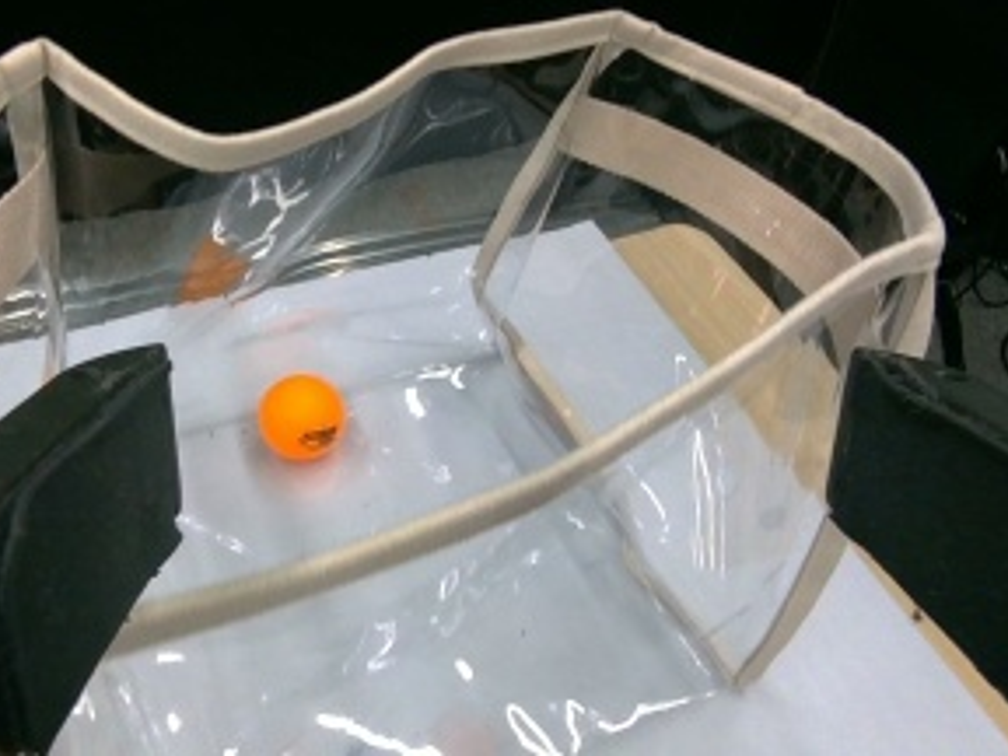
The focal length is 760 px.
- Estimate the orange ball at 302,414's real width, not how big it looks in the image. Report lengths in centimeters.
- roughly 3.9 cm
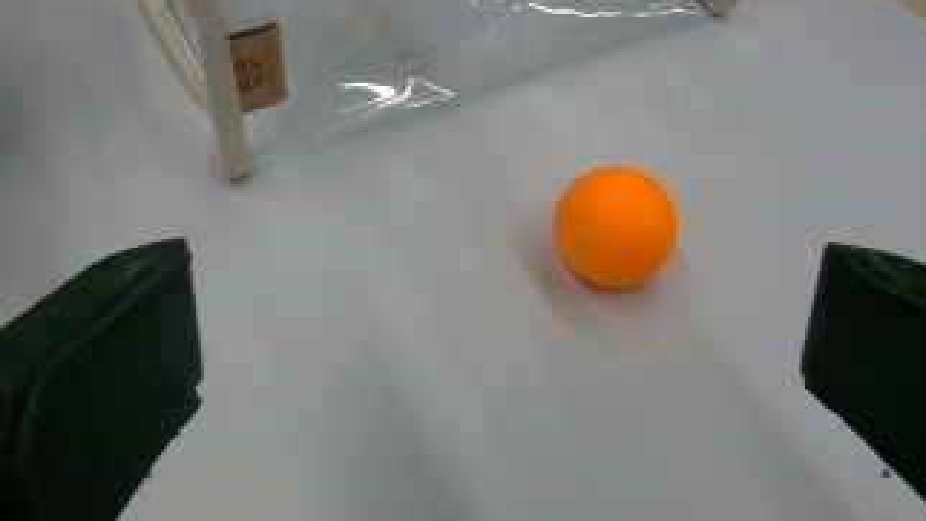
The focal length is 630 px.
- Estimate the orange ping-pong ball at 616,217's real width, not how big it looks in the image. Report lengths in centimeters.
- roughly 3.8 cm
